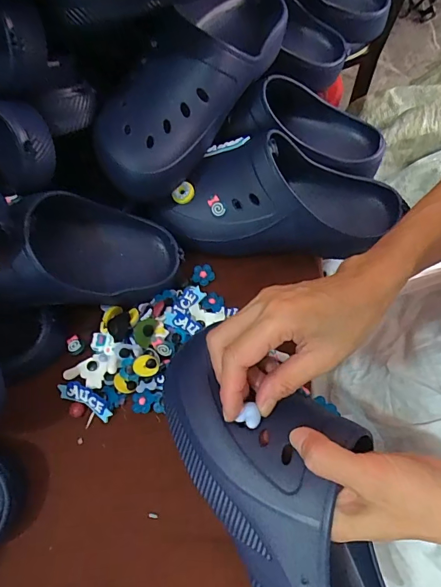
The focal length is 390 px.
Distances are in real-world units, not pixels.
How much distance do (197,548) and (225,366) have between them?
0.20 meters

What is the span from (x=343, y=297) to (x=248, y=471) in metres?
0.13

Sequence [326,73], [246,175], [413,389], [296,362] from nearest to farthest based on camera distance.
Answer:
[296,362]
[413,389]
[246,175]
[326,73]

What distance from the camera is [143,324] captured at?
39.5 centimetres

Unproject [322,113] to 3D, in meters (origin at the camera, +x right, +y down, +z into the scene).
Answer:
(0.132, -0.232, 0.504)

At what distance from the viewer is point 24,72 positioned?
0.35 meters

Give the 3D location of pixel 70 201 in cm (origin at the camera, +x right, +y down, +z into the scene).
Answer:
(-14.7, -9.0, 38.3)

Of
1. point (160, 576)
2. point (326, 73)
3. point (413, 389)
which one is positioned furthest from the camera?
point (326, 73)

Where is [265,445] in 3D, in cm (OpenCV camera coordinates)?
(3.0, 10.0, 25.8)

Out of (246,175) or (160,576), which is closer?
(160,576)

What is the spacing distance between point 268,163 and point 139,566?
38.8 centimetres

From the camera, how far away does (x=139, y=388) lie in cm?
38.5

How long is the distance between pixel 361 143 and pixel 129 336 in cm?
36.4

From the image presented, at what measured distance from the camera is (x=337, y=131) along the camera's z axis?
49.6cm

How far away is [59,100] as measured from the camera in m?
0.37

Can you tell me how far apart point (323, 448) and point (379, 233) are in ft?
0.85

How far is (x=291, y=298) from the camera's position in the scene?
9.95 inches

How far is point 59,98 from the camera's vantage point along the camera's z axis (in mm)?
374

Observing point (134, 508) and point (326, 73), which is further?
point (326, 73)

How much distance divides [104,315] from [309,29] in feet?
1.57

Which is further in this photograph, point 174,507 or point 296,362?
point 174,507

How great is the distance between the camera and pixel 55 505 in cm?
36.3

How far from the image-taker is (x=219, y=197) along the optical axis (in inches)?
16.21
